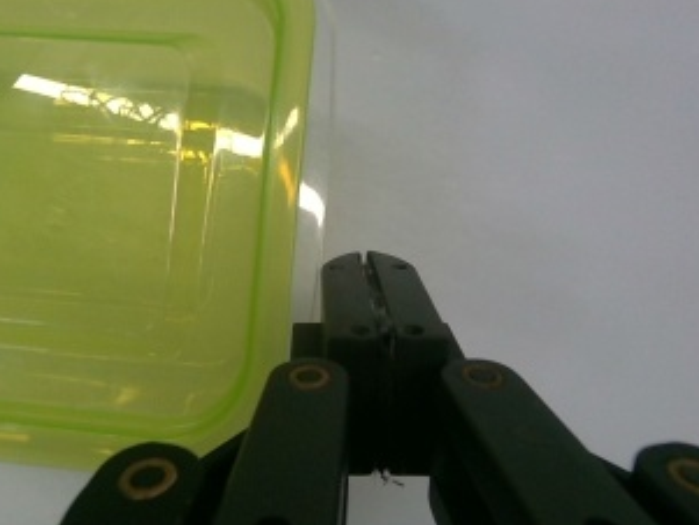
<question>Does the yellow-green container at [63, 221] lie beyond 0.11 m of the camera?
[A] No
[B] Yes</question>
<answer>B</answer>
